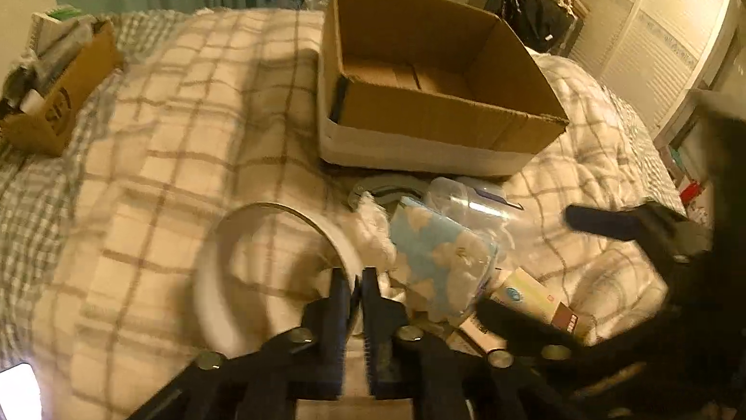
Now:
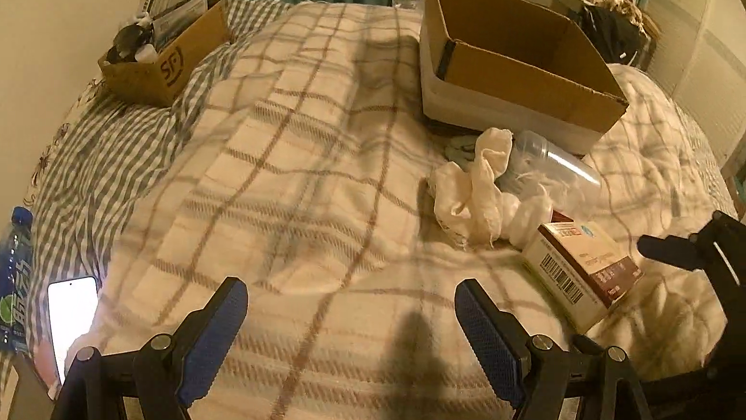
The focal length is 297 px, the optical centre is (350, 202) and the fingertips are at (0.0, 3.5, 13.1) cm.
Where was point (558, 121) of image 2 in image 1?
[482, 151]
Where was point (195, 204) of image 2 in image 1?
[87, 329]
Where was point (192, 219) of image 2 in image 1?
[89, 346]
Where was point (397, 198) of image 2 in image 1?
[285, 290]
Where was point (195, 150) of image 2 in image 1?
[77, 244]
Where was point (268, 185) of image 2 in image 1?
[152, 291]
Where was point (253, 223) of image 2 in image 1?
[145, 348]
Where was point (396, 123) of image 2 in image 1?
[284, 180]
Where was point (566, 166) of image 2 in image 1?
[491, 214]
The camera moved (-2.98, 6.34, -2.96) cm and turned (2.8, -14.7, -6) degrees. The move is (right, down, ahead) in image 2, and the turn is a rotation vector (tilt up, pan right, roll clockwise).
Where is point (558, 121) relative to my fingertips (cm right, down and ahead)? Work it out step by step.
Same point in image 1: (482, 151)
Lens distortion: too large to triangulate
Estimated depth ≈ 23.3 cm
Right of the camera ≈ 20.5 cm
Down from the camera ≈ -8.0 cm
From the fingertips = (right, down, depth) − fingertips = (20.5, -8.0, 23.3) − (0.0, 3.5, 13.1) = (20.5, -11.5, 10.2) cm
Would the fingertips close on that exact spot? no
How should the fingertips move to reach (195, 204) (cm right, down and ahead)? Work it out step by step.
Same point in image 1: (87, 329)
Lens distortion: too large to triangulate
Estimated depth ≈ 17.5 cm
Right of the camera ≈ -10.1 cm
Down from the camera ≈ 0.1 cm
From the fingertips = (right, down, depth) − fingertips = (-10.1, 0.1, 17.5) − (0.0, 3.5, 13.1) = (-10.1, -3.4, 4.4) cm
Would the fingertips close on that exact spot? no
